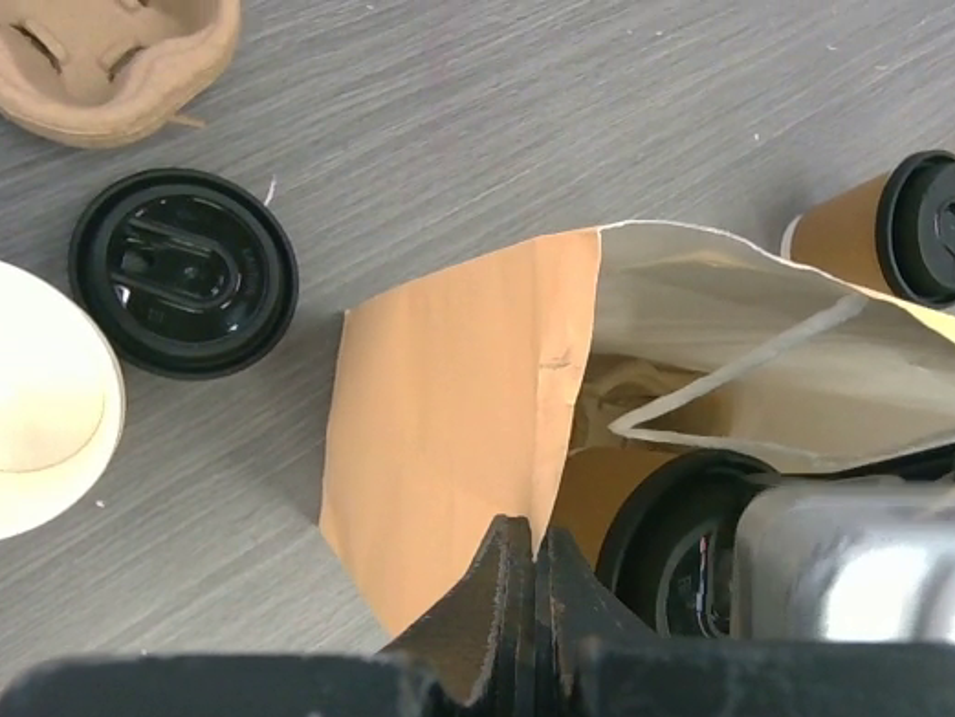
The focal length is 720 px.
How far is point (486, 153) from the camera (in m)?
0.39
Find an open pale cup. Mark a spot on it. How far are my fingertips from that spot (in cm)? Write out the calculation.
Where the fingertips would meet: pixel (531, 532), depth ≈ 14.9 cm
Open pale cup: pixel (15, 393), depth ≈ 26.7 cm
Forward = object depth - fingertip depth = 26.7 - 14.9 = 11.8 cm
Right of the fingertips ≈ -19.7 cm
Down from the fingertips ≈ -3.7 cm
Total distance = √(forward² + right² + down²) = √(11.8² + (-19.7)² + (-3.7)²) = 23.3 cm
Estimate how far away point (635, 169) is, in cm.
43.0
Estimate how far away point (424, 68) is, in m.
0.37
